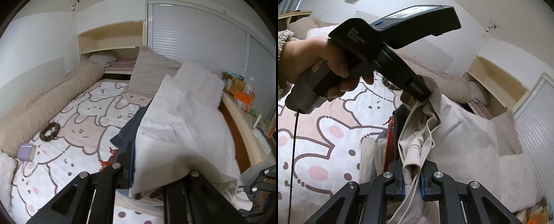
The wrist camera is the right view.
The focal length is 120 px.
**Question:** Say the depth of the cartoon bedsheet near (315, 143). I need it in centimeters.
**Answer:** 27.7

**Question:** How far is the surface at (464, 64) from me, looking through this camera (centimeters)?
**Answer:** 127.5

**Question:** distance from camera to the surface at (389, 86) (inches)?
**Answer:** 29.9

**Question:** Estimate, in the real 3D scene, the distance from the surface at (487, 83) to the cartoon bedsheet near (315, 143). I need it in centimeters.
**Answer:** 177.8

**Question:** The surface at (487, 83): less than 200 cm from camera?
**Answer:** Yes.

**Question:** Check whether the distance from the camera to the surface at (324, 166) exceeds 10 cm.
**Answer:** Yes.

